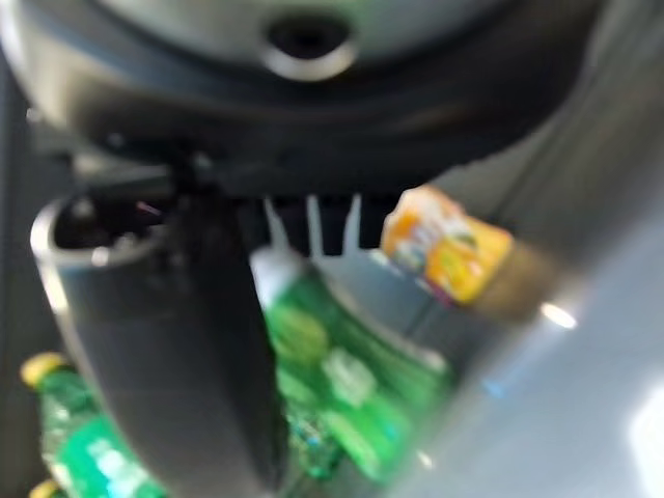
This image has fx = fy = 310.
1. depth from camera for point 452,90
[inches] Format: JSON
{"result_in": 2.0}
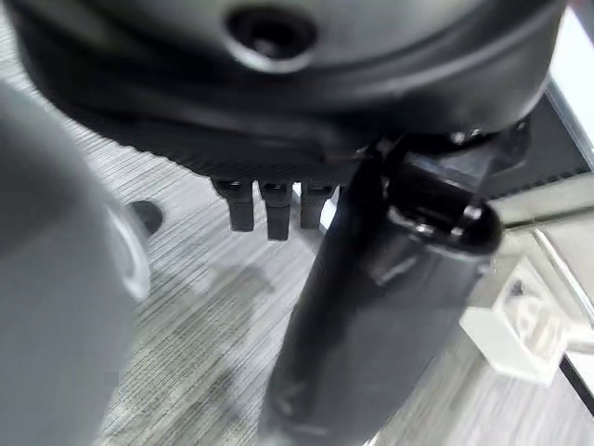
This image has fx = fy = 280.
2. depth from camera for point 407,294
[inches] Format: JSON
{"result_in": 2.4}
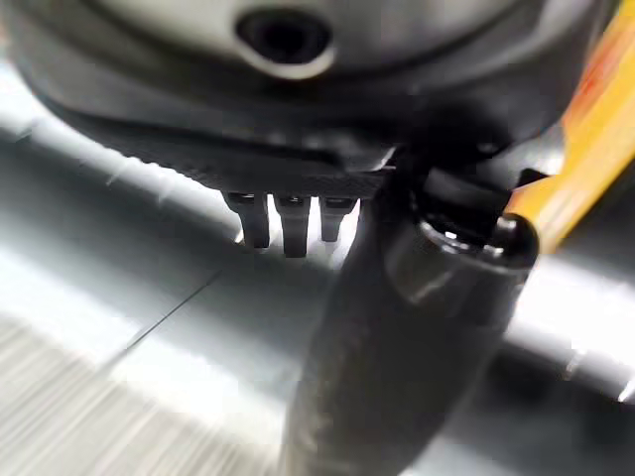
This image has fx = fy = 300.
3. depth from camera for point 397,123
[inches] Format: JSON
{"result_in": 2.0}
